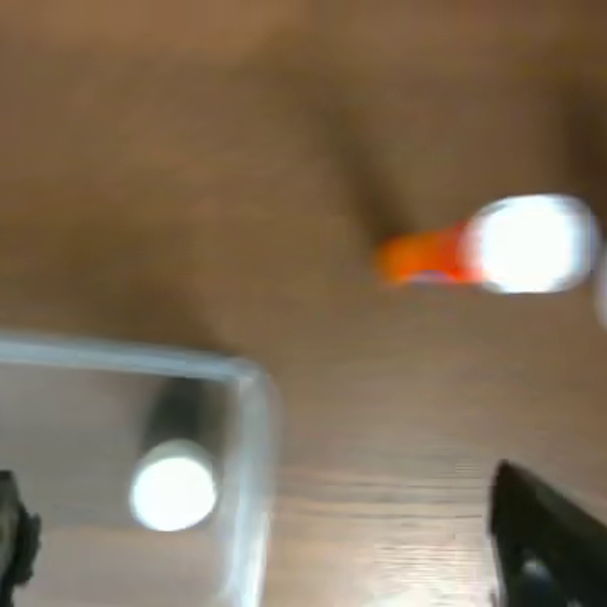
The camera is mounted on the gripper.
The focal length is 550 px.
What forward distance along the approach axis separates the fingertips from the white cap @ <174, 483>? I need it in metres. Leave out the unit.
0.094
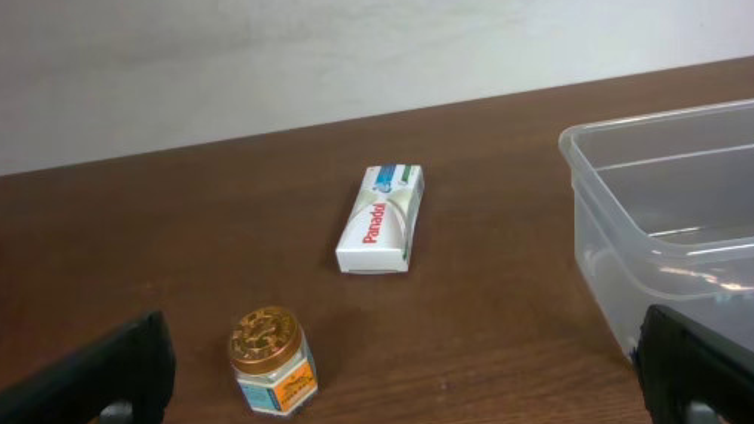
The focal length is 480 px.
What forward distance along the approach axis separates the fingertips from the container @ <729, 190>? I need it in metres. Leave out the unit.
0.227
